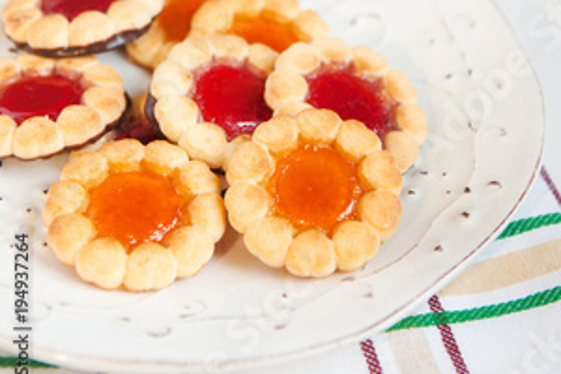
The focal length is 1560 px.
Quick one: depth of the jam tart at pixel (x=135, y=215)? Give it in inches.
18.8 inches
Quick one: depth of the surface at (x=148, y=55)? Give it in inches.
21.1 inches
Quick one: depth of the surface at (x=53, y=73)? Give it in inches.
20.4 inches
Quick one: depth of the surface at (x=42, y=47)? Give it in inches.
20.4 inches
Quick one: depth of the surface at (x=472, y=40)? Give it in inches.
21.5 inches
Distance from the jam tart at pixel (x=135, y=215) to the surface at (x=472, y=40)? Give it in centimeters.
13.9 centimeters
